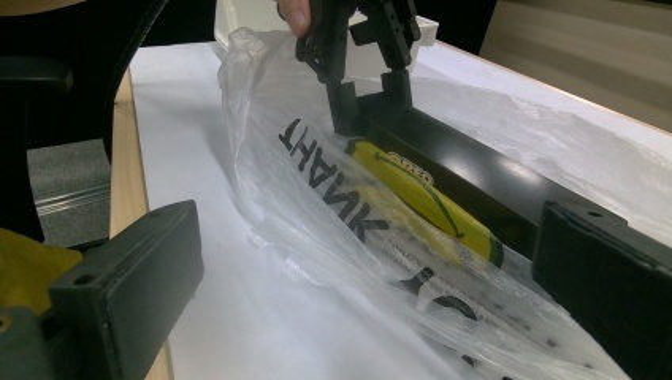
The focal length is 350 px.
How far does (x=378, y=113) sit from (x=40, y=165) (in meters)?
1.651

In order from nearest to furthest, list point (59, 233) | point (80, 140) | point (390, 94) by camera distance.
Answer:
point (390, 94), point (59, 233), point (80, 140)

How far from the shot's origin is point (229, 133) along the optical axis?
330 mm

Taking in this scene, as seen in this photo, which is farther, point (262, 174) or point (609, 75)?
point (609, 75)

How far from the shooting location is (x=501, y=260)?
17.7 cm

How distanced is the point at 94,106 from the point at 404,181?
53.91 inches

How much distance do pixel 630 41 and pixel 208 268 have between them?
1523mm

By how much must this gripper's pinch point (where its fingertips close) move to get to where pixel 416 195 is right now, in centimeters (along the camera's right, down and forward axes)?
(3.9, -0.3, 9.3)

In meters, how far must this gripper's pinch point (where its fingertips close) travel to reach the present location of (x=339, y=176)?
0.131

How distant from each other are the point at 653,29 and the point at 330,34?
55.25 inches

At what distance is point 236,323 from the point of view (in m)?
0.182

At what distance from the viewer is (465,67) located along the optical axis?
517 mm

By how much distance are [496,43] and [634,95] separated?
0.562m

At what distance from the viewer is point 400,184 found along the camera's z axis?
0.212 meters

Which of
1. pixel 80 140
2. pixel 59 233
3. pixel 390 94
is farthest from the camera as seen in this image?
pixel 80 140

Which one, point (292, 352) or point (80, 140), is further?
point (80, 140)

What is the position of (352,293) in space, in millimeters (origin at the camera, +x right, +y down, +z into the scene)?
(10, 61, 202)

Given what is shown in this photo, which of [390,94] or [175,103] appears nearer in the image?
[390,94]

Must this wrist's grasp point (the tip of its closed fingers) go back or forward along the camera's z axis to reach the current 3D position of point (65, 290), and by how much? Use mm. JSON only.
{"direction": "back", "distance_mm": 59}

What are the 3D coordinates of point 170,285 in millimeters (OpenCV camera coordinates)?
(-36, 21, 75)

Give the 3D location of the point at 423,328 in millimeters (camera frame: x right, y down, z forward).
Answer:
(48, 75, 185)

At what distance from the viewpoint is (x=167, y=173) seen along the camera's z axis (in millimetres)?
286

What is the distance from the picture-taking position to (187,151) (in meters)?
0.313

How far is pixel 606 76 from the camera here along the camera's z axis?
4.054 ft

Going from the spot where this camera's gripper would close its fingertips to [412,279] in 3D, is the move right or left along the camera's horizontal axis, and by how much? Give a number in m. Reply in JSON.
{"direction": "right", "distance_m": 0.036}

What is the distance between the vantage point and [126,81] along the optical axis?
470mm

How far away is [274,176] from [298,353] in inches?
5.49
